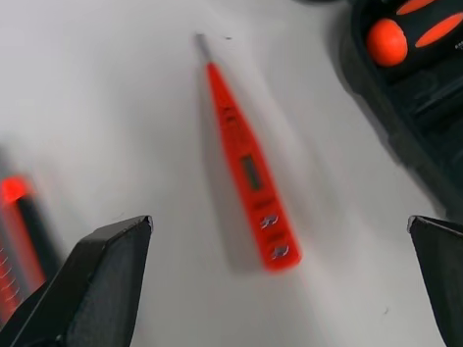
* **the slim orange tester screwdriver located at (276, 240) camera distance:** 7 in
